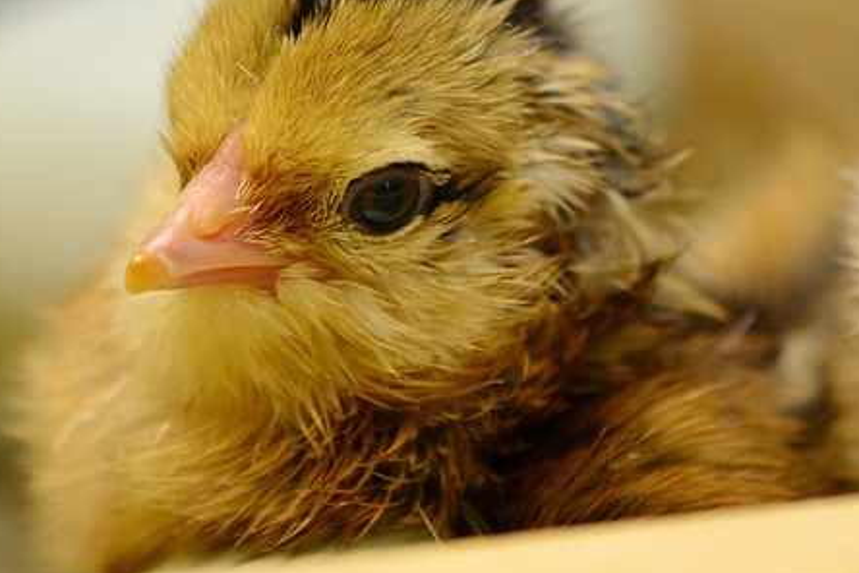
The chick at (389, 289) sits 6.4 inches from the camera.
